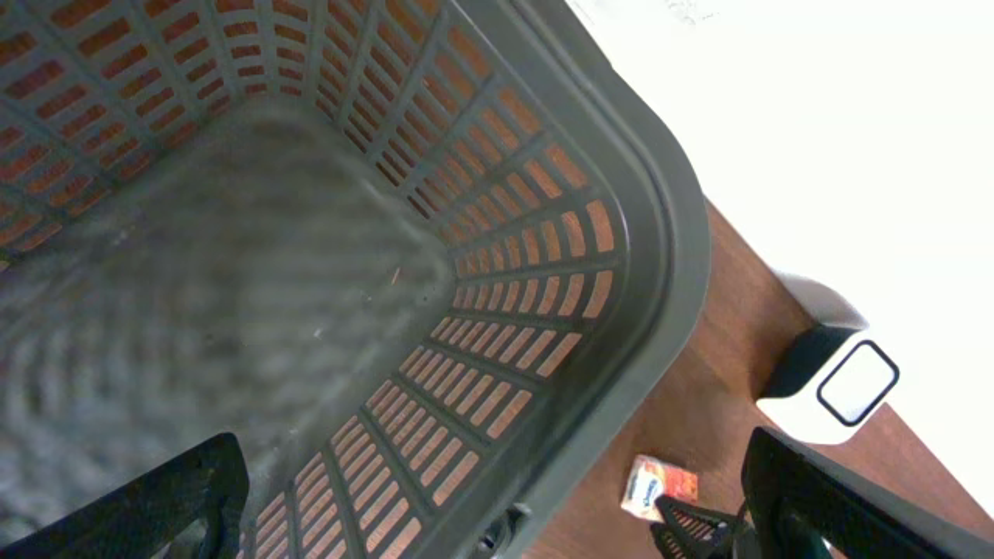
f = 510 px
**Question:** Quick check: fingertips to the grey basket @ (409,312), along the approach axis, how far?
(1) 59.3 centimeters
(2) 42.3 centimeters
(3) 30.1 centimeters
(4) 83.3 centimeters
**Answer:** 3

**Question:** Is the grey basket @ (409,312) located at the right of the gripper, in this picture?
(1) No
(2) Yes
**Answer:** 1

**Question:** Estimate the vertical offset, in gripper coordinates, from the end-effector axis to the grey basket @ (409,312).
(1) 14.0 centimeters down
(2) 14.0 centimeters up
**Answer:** 1

